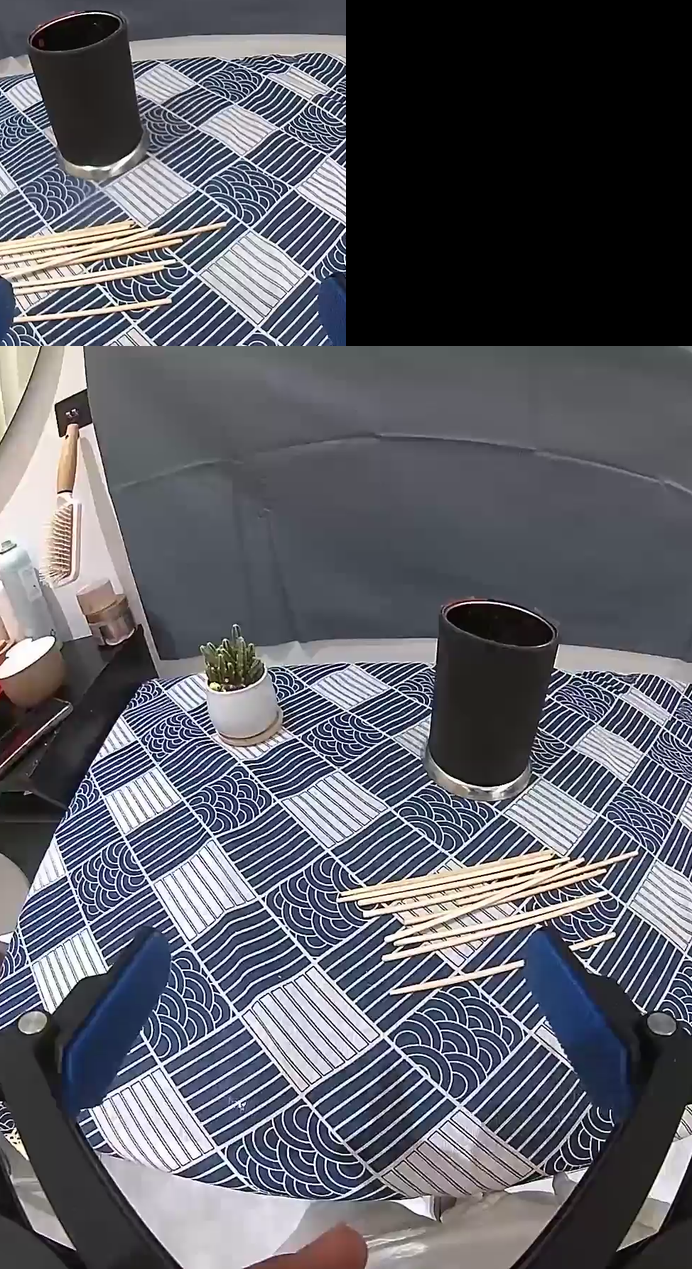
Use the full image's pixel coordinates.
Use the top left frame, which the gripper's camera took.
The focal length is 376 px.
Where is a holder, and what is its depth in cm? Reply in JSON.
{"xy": [88, 97], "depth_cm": 36.5}
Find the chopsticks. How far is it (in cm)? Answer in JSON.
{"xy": [83, 261], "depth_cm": 35.6}
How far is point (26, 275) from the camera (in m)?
0.351
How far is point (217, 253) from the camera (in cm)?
35.2
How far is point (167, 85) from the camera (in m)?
0.550
